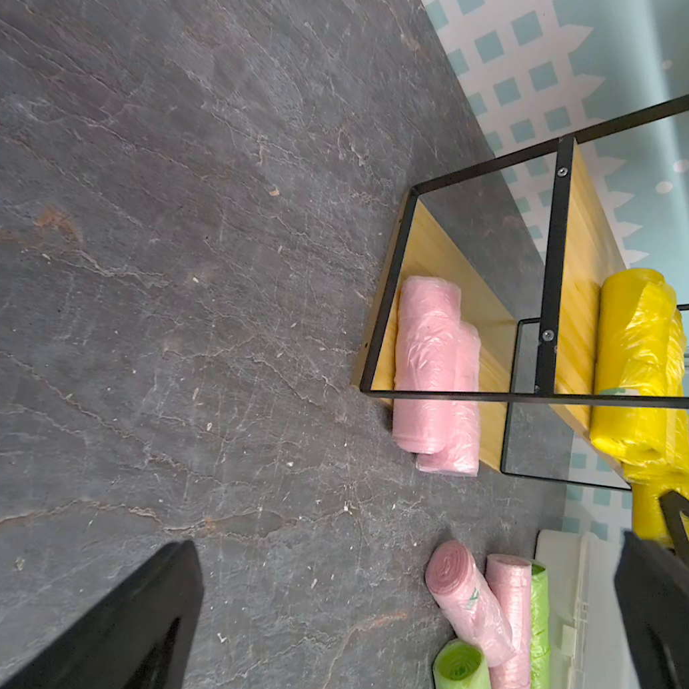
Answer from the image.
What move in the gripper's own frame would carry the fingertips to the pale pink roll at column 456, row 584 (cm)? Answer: 5.2 cm right, 31.7 cm down and 21.1 cm forward
